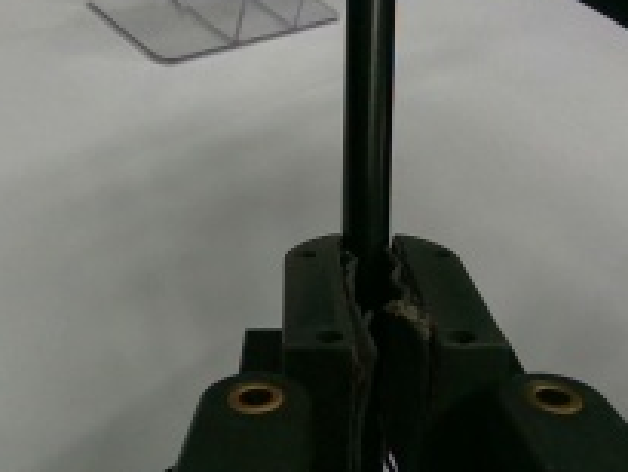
Estimate depth: the black shaft at 366,90. No need to be exact. 104mm
